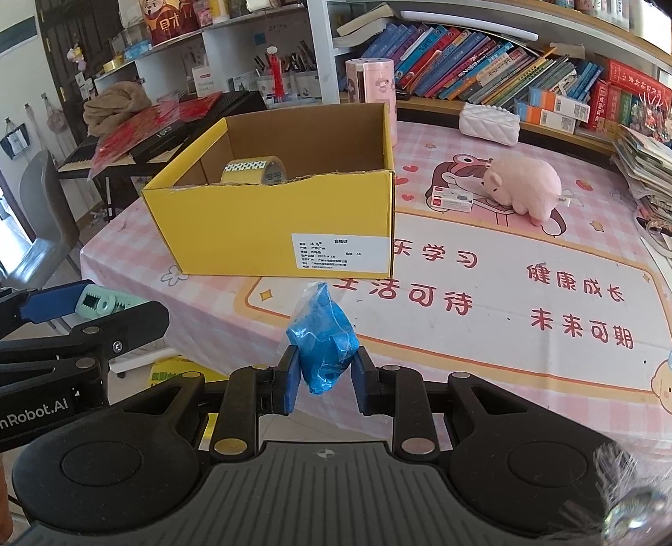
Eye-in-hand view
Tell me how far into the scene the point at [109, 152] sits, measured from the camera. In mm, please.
730 millimetres

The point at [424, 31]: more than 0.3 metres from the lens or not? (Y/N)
Y

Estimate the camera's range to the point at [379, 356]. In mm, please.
251 millimetres

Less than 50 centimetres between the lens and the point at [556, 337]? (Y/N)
Y

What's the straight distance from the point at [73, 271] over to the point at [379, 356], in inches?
77.5 inches

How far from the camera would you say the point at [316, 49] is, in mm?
595 millimetres

